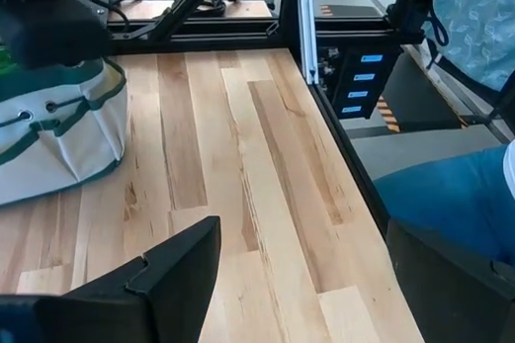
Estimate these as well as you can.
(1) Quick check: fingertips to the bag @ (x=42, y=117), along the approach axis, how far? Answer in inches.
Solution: Looks like 7.2 in.
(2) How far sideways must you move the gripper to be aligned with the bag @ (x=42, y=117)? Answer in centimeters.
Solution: Roughly 21.7 cm to the left.
